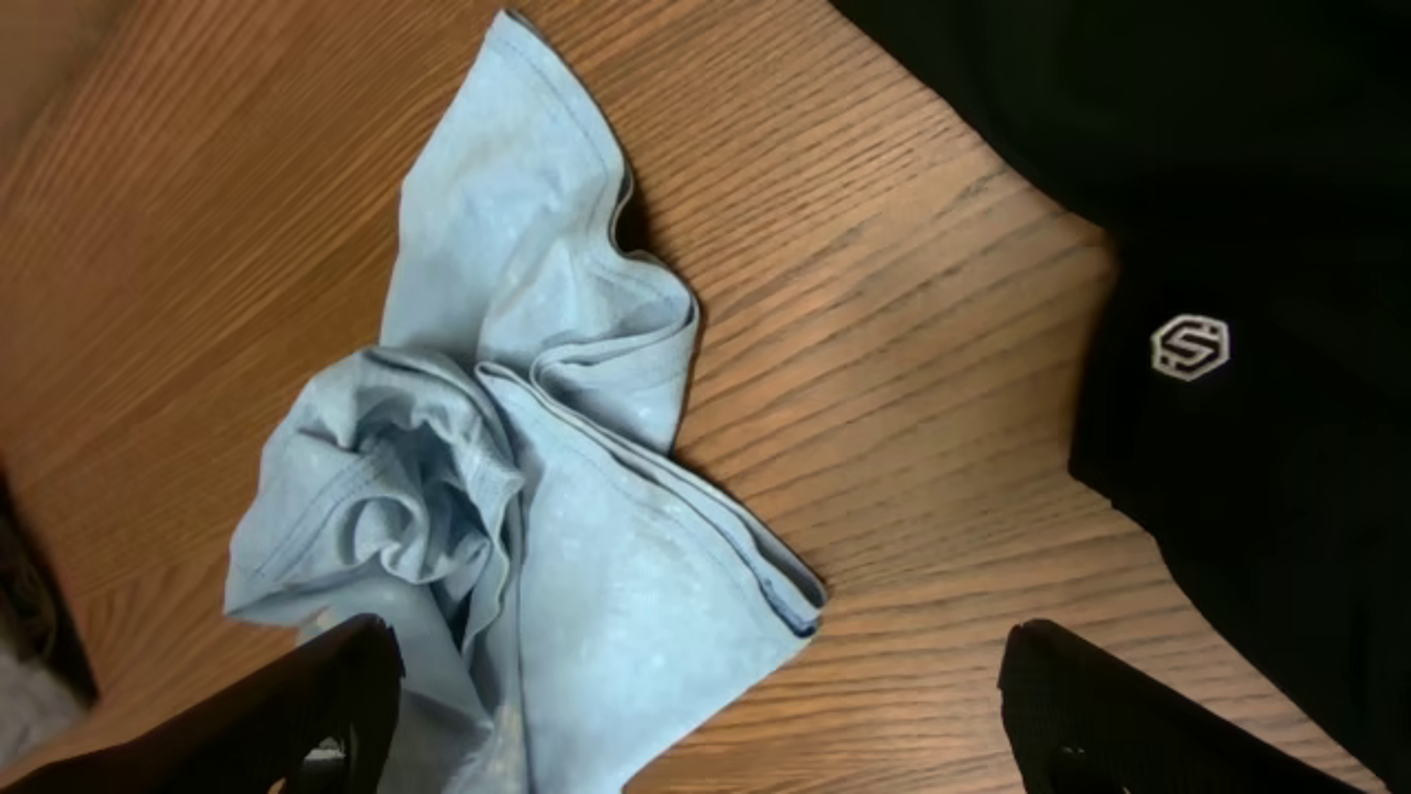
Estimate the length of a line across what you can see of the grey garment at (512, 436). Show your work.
Real size ~ 20.4 cm
Edges: (269, 623), (693, 299)
Size in pixels = sqrt((693 - 269)**2 + (623 - 299)**2) = 534 px
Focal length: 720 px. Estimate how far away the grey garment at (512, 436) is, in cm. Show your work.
Distance from the camera = focal length * real size / size in pixels = 720 * 20.4 / 534 = 27.5 cm
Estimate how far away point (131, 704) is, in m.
0.489
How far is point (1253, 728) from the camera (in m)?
0.222
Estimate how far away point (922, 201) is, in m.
0.227
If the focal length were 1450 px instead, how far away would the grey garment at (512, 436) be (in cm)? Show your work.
Distance from the camera = focal length * real size / size in pixels = 1450 * 20.4 / 534 = 55.4 cm
